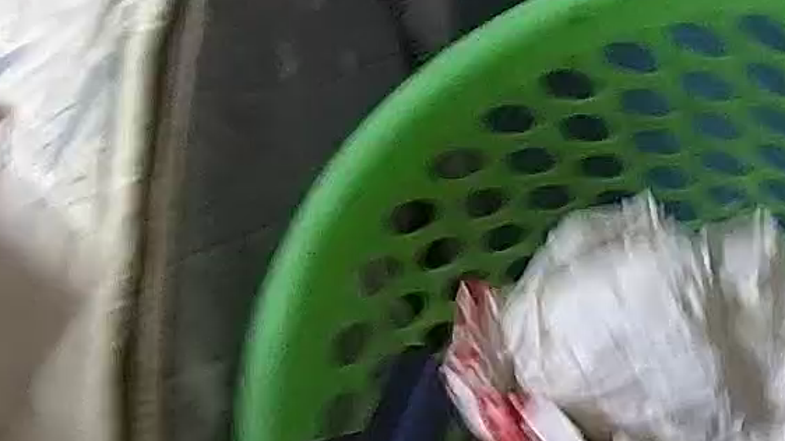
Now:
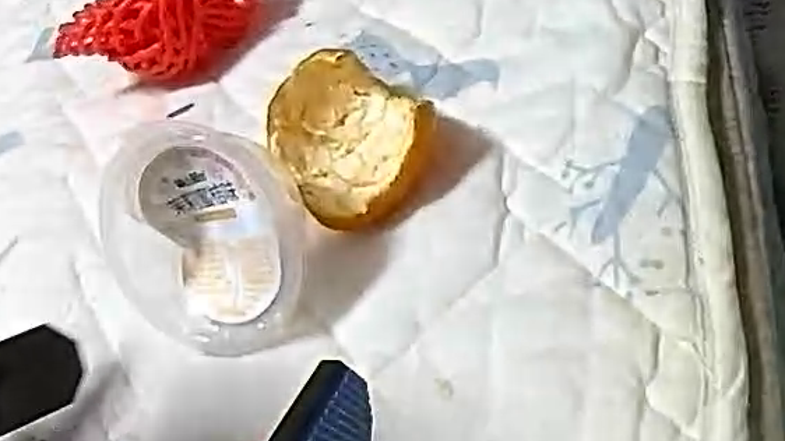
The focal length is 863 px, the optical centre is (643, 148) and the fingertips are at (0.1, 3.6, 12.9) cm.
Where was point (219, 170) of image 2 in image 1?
out of view
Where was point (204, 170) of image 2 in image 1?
out of view
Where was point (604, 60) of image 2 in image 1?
[86, 26]
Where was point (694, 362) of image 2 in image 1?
[95, 249]
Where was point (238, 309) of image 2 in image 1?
out of view
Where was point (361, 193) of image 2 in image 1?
out of view
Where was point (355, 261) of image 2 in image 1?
out of view
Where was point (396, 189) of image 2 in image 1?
out of view
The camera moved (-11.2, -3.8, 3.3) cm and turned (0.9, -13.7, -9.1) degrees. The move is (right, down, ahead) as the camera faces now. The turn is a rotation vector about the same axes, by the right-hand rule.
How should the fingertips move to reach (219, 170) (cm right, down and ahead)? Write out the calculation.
Same point in image 1: out of view, so can't triangulate
Depth ~ 21.5 cm
Right of the camera ~ -11.5 cm
Down from the camera ~ 0.6 cm
From the fingertips = (right, down, depth) - fingertips = (-11.5, 0.6, 21.5) - (0.1, 3.6, 12.9) = (-11.6, -3.0, 8.6) cm
Between the fingers? no
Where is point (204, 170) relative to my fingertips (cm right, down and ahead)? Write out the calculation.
Same point in image 1: out of view, so can't triangulate
Depth ~ 21.7 cm
Right of the camera ~ -12.2 cm
Down from the camera ~ 0.6 cm
From the fingertips = (right, down, depth) - fingertips = (-12.2, 0.6, 21.7) - (0.1, 3.6, 12.9) = (-12.3, -3.0, 8.8) cm
Between the fingers? no
